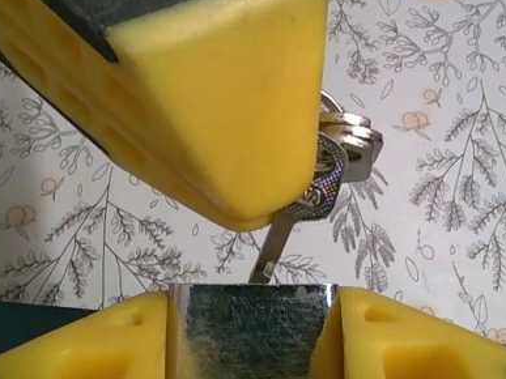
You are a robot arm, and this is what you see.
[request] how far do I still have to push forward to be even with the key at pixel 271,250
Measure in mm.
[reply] approx. 12mm
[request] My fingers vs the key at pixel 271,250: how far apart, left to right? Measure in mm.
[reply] right by 4mm
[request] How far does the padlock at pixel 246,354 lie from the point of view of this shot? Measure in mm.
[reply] approx. 81mm
